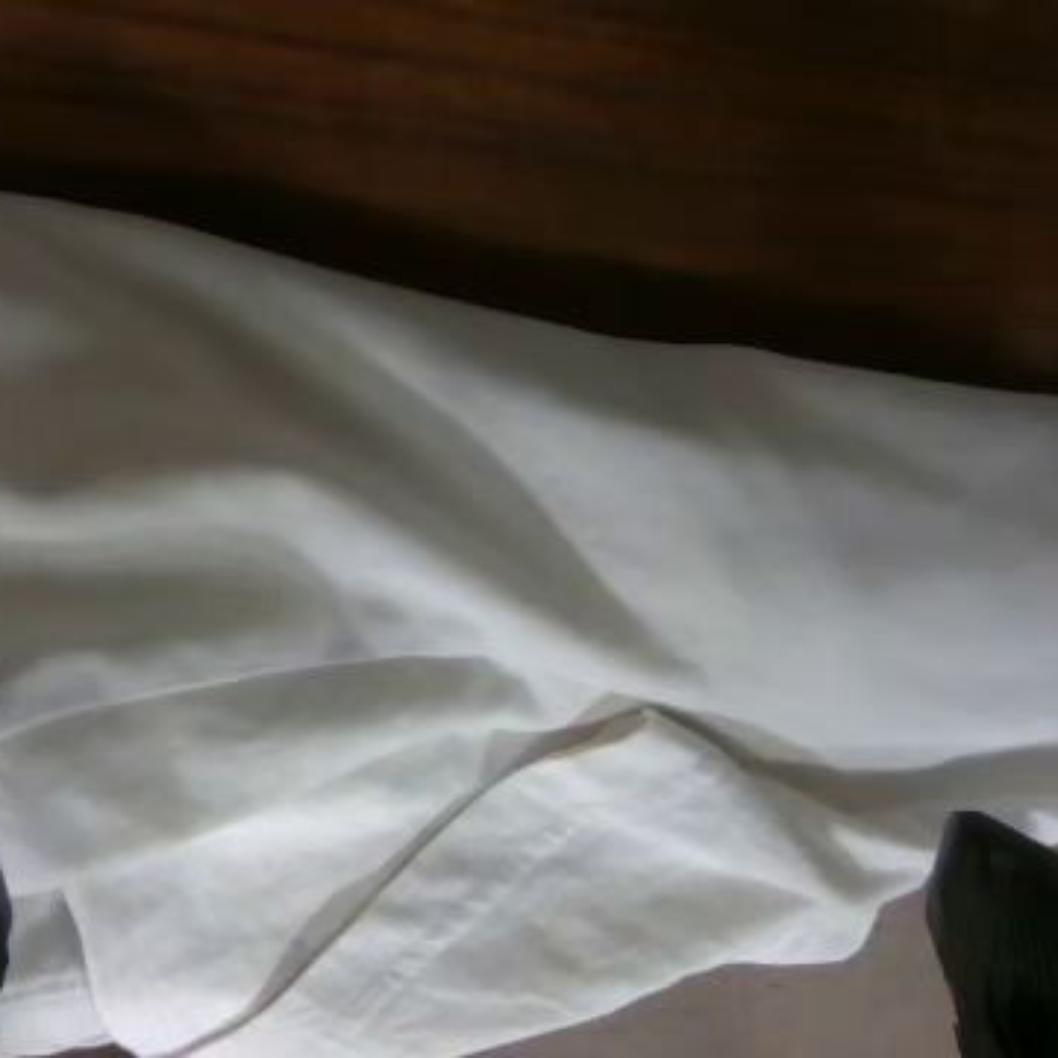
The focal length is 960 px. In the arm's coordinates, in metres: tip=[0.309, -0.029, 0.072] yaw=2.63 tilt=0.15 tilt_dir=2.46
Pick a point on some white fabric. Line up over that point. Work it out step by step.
White fabric: at (462, 648)
Going straight down, the gripper lands at: (413, 562)
Offset right in the picture ≈ 0.008 m
Offset up in the picture ≈ -0.018 m
Picture right, in the arm's axes = (cos(yaw), sin(yaw)) = (cos(2.63), sin(2.63)) = (-0.872, 0.490)
Picture up, in the arm's axes = (-sin(yaw), cos(yaw)) = (-0.490, -0.872)
Move = offset right × picture right + offset up × picture up = 0.008 × (-0.872, 0.490) + (-0.018) × (-0.490, -0.872) = (0.002, 0.020) m
Target = tip + move = (0.309, -0.029) + (0.002, 0.020) = (0.311, -0.009) m
Distance to move = √(0.002² + 0.020²) = 0.02010 m
Lined up before the move (within 0.02 m)? 0.02010 ≥ 0.02, so no
